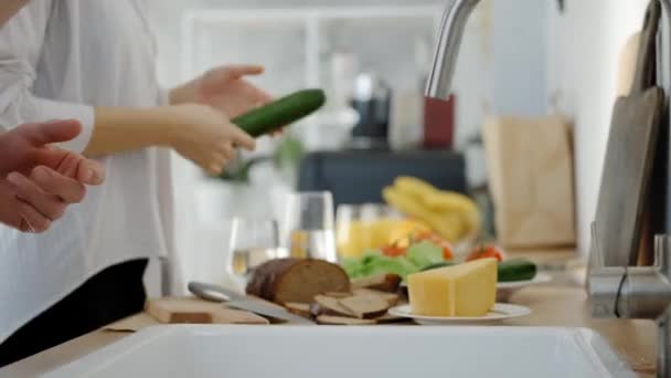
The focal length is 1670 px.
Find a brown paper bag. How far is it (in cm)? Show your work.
Pixel: (531, 180)
Edges: (522, 118), (541, 245)
Size in pixels = √((541 − 522)² + (245 − 118)²) = 128 px
Physical size ≈ 28.7 cm
Depth = focal length × physical size ÷ size in pixels = 1670 × 28.7 ÷ 128 = 374.4 cm
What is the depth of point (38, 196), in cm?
194.2
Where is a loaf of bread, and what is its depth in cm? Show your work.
Pixel: (297, 280)
Edges: (247, 285), (348, 277)
Size in pixels = √((348 − 247)² + (285 − 277)²) = 101 px
Physical size ≈ 14.7 cm
Depth = focal length × physical size ÷ size in pixels = 1670 × 14.7 ÷ 101 = 243.1 cm
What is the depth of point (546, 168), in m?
3.750
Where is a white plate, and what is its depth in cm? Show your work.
Pixel: (487, 318)
Edges: (391, 314), (530, 313)
Size in pixels = √((530 − 391)² + (314 − 313)²) = 139 px
Physical size ≈ 18.7 cm
Depth = focal length × physical size ÷ size in pixels = 1670 × 18.7 ÷ 139 = 224.7 cm
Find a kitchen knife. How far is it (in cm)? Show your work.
Pixel: (244, 302)
Edges: (189, 285), (313, 324)
Size in pixels = √((313 − 189)² + (324 − 285)²) = 130 px
Physical size ≈ 18.6 cm
Depth = focal length × physical size ÷ size in pixels = 1670 × 18.6 ÷ 130 = 238.9 cm
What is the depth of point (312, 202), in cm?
280.2
